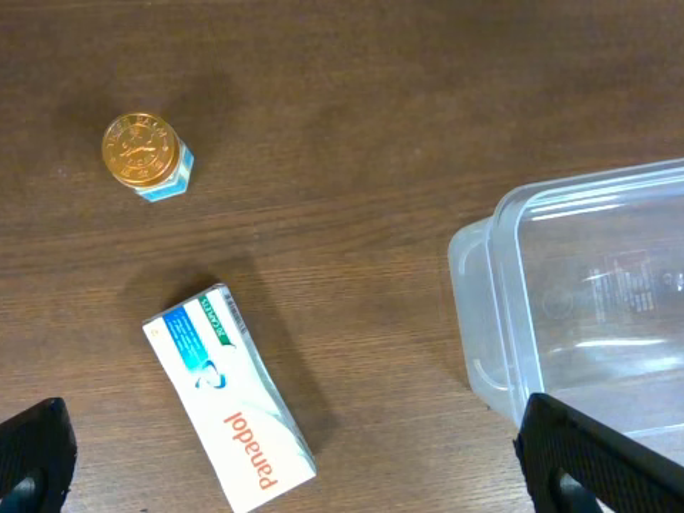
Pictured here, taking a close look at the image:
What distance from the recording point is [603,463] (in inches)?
2.91

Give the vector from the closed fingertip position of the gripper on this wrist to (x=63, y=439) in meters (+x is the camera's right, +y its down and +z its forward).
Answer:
(-0.046, 0.003, -0.008)

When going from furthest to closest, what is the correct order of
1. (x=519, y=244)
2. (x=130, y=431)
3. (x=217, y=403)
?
(x=130, y=431) → (x=217, y=403) → (x=519, y=244)

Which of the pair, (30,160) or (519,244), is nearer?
(519,244)

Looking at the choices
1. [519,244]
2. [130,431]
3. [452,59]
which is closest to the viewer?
[519,244]

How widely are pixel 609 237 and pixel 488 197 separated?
84mm

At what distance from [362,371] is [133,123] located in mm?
196

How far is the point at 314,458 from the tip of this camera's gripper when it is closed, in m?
0.211

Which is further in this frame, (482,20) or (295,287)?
(482,20)

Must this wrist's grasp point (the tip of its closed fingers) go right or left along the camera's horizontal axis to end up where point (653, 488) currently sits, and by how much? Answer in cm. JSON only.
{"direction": "right", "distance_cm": 5.1}

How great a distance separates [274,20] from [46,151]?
0.555 feet

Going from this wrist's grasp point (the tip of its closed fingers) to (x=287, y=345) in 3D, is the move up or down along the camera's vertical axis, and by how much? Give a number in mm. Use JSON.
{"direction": "down", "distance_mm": 22}

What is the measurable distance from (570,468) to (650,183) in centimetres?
18.3

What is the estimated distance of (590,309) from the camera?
1.025ft

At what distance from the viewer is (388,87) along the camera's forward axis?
1.003 feet

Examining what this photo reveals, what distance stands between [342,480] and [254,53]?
27.7cm

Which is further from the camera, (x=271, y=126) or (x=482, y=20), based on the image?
(x=482, y=20)

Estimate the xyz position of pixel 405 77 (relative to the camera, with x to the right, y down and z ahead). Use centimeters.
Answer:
(4.1, -11.7, 30.8)

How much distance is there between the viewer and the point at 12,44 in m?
0.278

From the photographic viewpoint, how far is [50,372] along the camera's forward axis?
0.268 metres

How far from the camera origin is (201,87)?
0.954ft

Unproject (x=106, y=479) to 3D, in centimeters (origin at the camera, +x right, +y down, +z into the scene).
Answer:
(-14.4, 13.7, 26.9)

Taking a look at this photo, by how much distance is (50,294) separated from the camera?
27.1 centimetres

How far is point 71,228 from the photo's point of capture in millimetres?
275

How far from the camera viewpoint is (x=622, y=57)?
32.7 cm

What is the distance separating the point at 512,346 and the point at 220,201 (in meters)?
0.186

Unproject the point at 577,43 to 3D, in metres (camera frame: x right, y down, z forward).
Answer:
(0.157, -0.143, 0.324)
